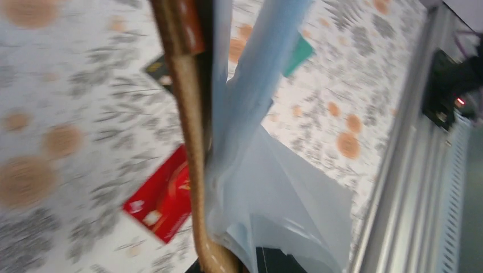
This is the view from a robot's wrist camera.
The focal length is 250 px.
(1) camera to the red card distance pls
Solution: 23.0 centimeters.
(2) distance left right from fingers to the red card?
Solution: That's 8.2 centimeters left.
